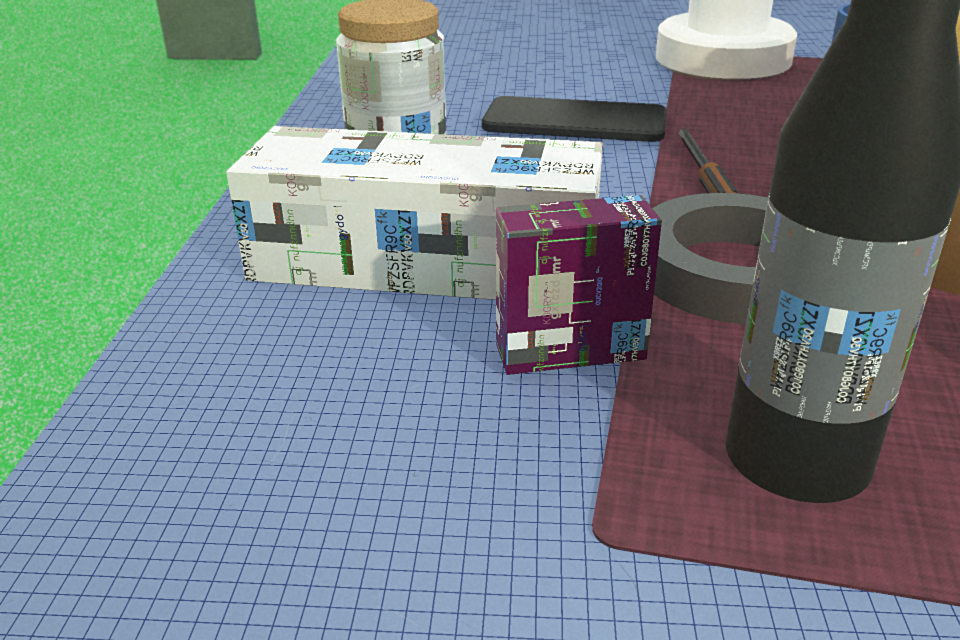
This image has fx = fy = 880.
Tell me how far into the scene the surface at (717, 112) sits, measured from the camera. Give it in millimetres. No need to be exact.
737
From the camera, how far is the box at pixel (575, 282) (millimetres)? No need to be exact.
401
What is the direct line distance between the phone at pixel (576, 118) and the jar at pixel (392, 67) (millimetres)? No need to be exact.
177
Please estimate how far the surface at (818, 331) lies from the box at pixel (575, 282). Give it in millimetres. No need to be exact.
120
